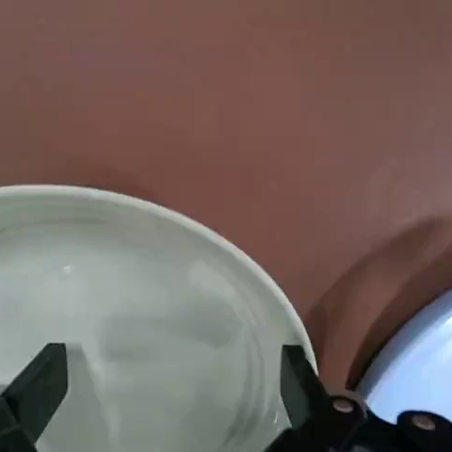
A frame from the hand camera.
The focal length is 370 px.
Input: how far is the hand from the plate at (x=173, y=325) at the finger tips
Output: 1.2 cm.
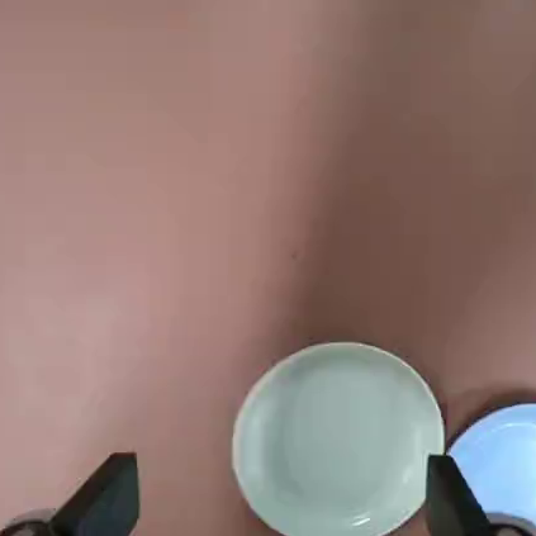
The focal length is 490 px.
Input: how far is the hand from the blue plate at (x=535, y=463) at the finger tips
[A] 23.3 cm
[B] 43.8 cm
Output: [B] 43.8 cm
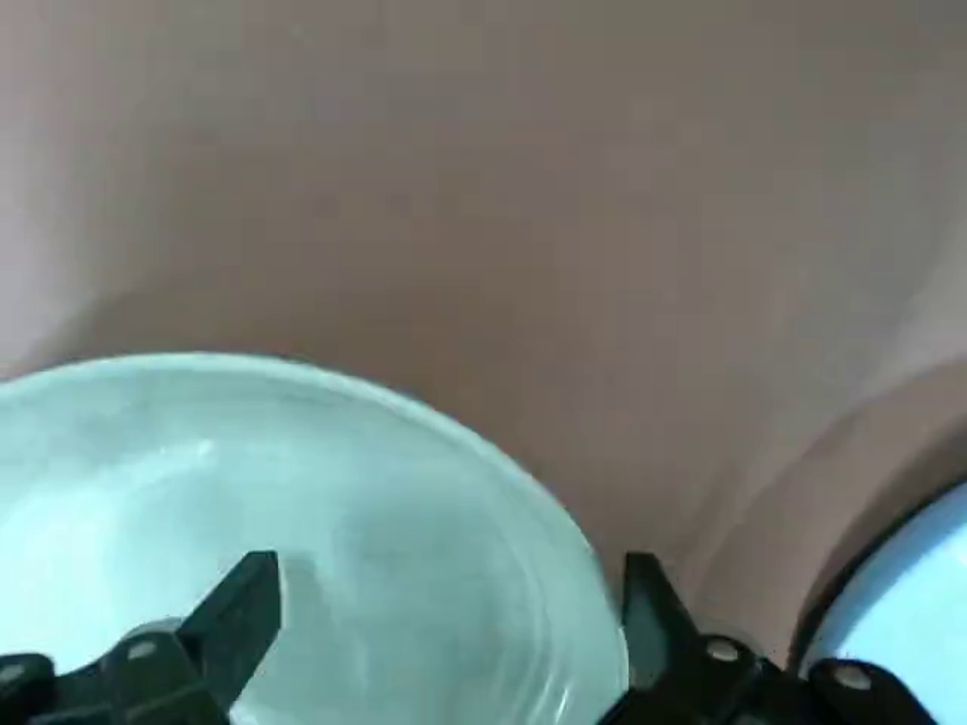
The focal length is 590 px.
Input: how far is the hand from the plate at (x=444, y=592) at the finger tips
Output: 1.1 cm.
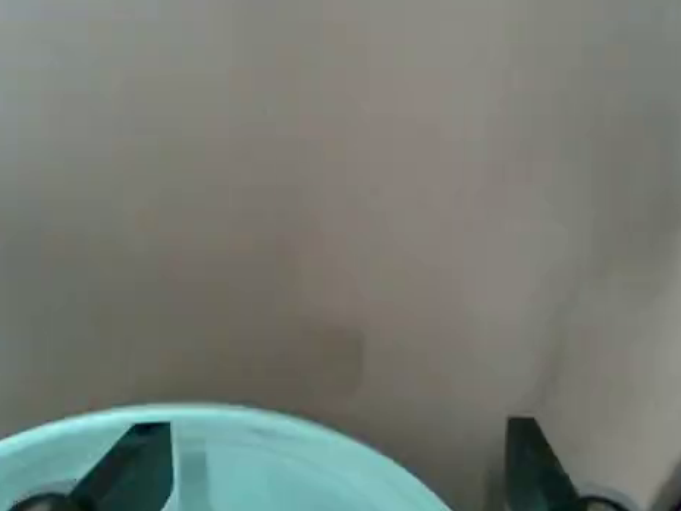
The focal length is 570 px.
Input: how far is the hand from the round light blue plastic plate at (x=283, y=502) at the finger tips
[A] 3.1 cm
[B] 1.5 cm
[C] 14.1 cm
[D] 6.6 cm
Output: [A] 3.1 cm
